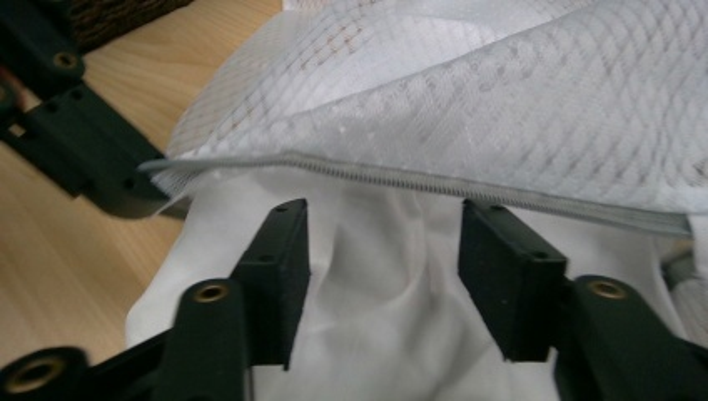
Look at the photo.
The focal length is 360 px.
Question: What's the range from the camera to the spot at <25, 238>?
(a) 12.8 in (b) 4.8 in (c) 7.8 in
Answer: c

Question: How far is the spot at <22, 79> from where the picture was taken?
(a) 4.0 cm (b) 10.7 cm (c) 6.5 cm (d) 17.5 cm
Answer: b

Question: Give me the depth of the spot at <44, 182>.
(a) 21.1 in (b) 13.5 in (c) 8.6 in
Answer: c

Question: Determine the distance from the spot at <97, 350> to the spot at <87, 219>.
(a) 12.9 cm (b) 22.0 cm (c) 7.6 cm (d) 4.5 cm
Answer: c

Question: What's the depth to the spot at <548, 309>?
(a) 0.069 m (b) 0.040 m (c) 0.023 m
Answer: a

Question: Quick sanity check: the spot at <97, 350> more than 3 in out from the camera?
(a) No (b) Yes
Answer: b

